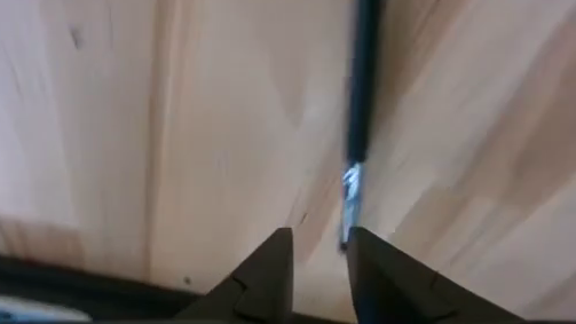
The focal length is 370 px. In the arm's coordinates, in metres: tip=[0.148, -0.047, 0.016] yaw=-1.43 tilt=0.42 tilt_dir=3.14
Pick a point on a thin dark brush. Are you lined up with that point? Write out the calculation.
Thin dark brush: pixel (358, 70)
Spot straight below the gripper: (322, 167)
Error right in the picture ~ 0.008 m
Error up in the picture ~ 0.038 m
Picture right, in the arm's axes = (cos(yaw), sin(yaw)) = (cos(-1.43), sin(-1.43)) = (0.140, -0.990)
Picture up, in the arm's axes = (-sin(yaw), cos(yaw)) = (0.990, 0.140)
Move = error right * picture right + error up * picture up = 0.008 * (0.140, -0.990) + 0.038 * (0.990, 0.140) = (0.039, -0.003) m
Target = tip + move = (0.148, -0.047) + (0.039, -0.003) = (0.187, -0.050) m
Distance to move = sqrt(0.039**2 + (-0.003)**2) = 0.039 m
Lined up (within 0.02 m)? 0.039 >= 0.02, so no
